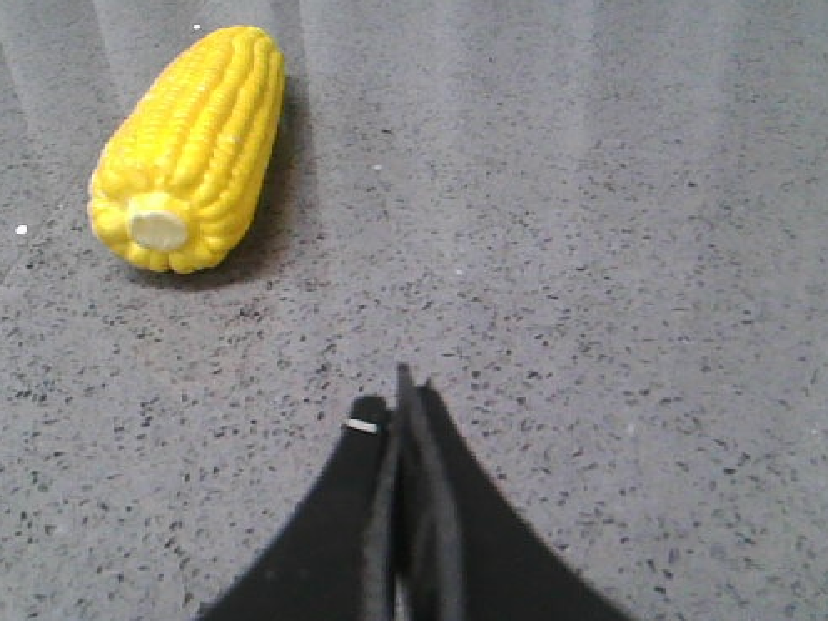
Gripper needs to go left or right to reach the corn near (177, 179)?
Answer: Left.
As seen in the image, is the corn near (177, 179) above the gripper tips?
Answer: Yes.
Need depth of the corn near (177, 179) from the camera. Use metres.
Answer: Roughly 0.240 metres.
